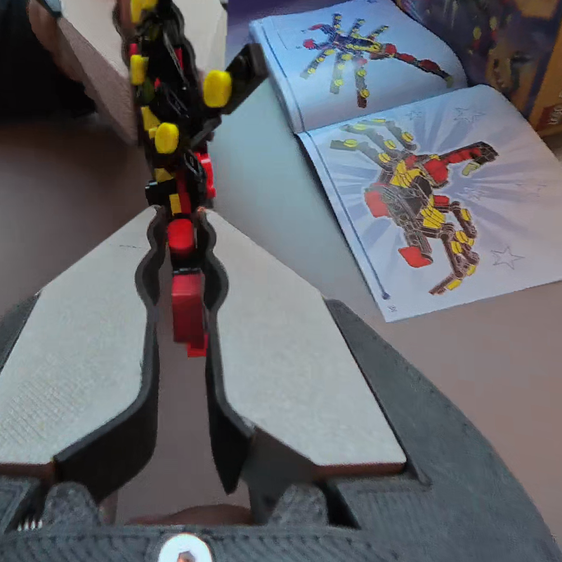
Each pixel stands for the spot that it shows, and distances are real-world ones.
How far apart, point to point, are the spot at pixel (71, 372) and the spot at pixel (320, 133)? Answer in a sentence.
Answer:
I'd say 23.0 cm.
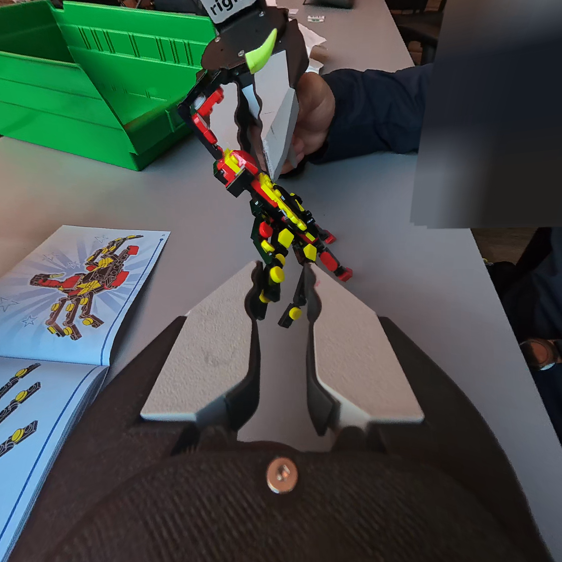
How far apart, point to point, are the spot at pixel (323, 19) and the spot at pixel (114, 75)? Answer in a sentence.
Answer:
I'd say 56.2 cm.
